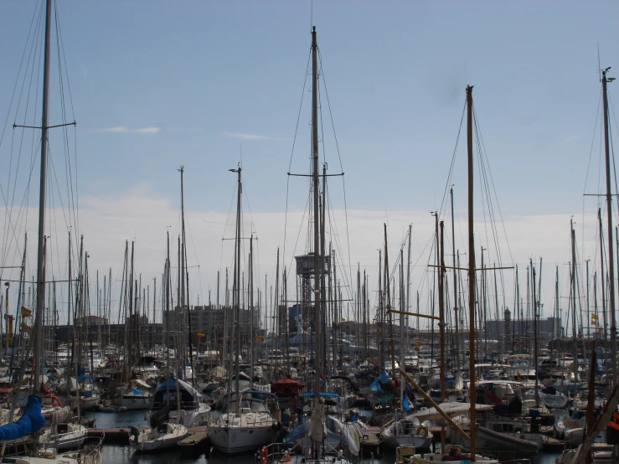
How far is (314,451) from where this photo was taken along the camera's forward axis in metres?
21.1

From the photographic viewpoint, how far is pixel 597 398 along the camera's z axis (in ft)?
124

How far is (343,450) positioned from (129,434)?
17.8m

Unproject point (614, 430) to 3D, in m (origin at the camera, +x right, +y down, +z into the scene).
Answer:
(7.53, 4.89, 17.02)

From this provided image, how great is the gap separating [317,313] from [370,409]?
108ft

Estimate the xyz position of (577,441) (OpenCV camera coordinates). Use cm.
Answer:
(1210, 947, 3111)

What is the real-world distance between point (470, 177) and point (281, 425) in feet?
66.6

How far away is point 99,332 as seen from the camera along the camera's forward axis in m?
74.3

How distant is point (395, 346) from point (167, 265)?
2415cm

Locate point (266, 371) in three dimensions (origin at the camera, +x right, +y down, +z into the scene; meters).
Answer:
(-3.87, 12.63, 62.41)

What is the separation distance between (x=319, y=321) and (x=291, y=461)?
506cm

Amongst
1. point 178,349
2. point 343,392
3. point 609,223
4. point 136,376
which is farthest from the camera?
point 136,376

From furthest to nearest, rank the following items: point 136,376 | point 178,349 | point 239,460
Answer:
point 136,376 > point 178,349 > point 239,460

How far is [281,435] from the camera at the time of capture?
112 ft

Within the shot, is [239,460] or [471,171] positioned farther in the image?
[239,460]

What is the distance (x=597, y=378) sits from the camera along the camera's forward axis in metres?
49.1

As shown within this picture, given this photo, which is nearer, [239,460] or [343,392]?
[239,460]

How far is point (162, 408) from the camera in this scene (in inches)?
1608

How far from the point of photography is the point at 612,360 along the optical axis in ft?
77.4

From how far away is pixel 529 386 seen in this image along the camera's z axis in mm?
48000

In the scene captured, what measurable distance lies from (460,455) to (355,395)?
32912mm

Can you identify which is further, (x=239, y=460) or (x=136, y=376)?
(x=136, y=376)

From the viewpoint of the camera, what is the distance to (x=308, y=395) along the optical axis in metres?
31.1
